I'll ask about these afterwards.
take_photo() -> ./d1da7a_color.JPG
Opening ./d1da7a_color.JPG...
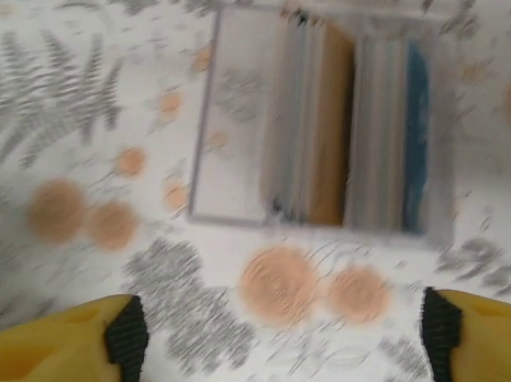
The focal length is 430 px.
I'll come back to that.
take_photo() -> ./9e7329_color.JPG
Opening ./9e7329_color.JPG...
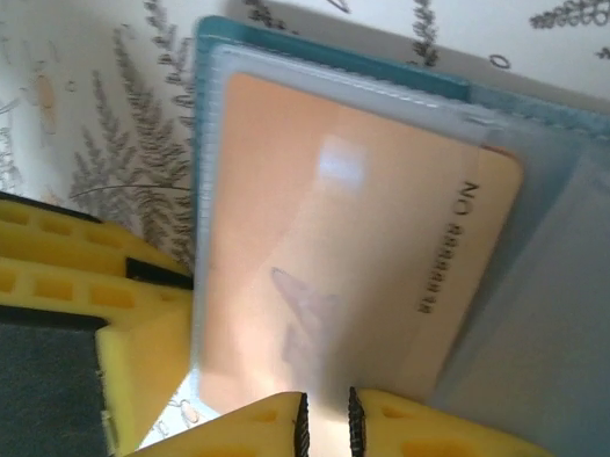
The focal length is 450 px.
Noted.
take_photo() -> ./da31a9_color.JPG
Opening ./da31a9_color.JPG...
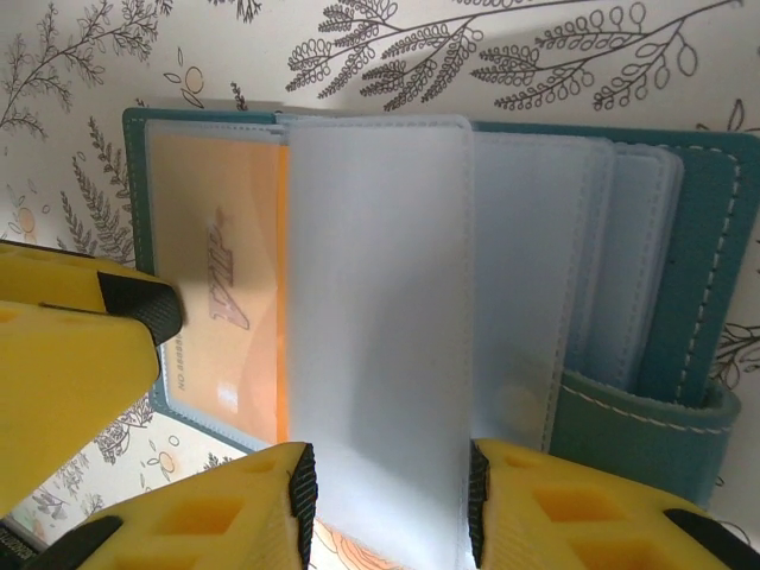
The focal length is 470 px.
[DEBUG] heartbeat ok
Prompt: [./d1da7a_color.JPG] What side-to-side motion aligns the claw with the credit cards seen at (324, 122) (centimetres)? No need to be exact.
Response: Right 2 cm.

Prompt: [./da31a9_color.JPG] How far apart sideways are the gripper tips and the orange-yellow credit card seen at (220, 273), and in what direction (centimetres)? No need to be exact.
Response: Left 5 cm.

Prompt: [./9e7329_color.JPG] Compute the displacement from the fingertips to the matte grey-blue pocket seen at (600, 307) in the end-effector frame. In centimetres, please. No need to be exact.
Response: Right 4 cm, up 3 cm, back 1 cm.

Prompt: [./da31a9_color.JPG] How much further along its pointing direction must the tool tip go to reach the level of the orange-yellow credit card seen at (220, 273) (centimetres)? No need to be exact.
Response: 5 cm.

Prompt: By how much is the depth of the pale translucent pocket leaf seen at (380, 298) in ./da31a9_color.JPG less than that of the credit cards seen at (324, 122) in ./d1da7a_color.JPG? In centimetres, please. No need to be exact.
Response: 8 cm.

